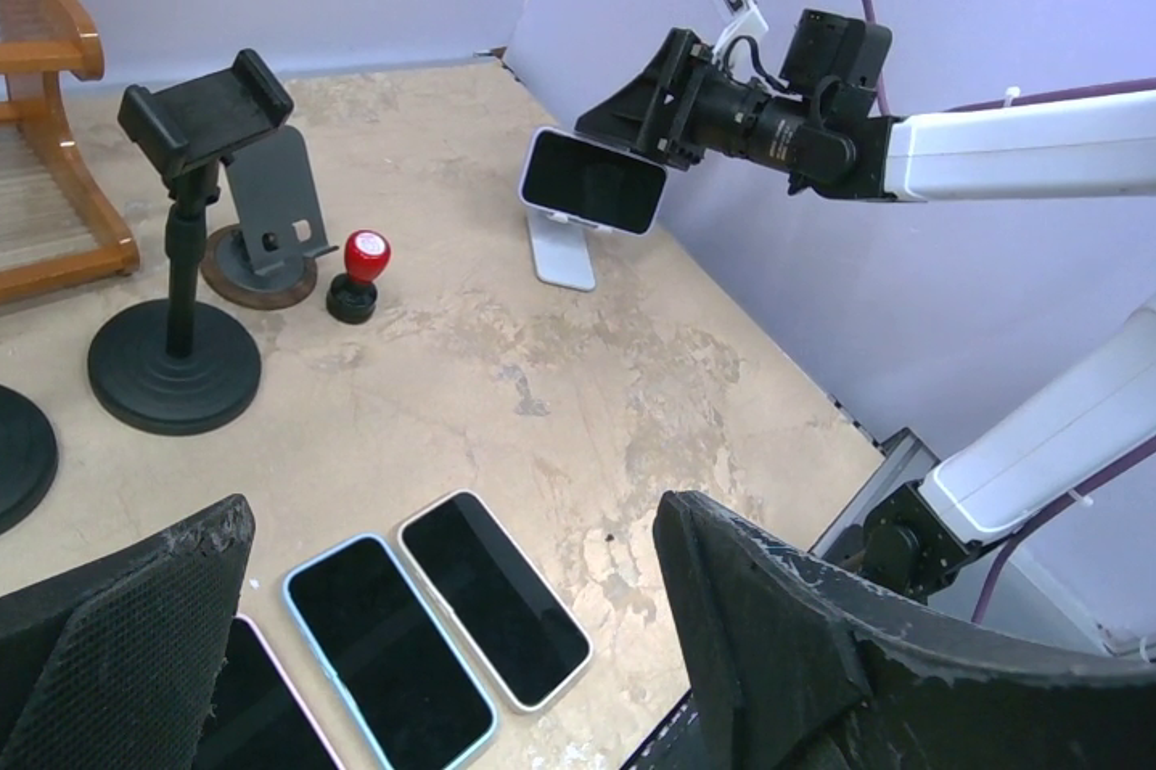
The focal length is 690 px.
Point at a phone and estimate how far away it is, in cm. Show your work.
Pixel: (405, 682)
Edges: (339, 691), (440, 626)
Size in the image = √((440 - 339)² + (691 - 626)²) = 120 px
True size ≈ 7.3 cm
Depth = focal length × true size / size in the image = 690 × 7.3 / 120 = 42.0 cm
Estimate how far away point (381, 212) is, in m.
0.67
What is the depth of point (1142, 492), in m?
0.65
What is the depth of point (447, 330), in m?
0.61
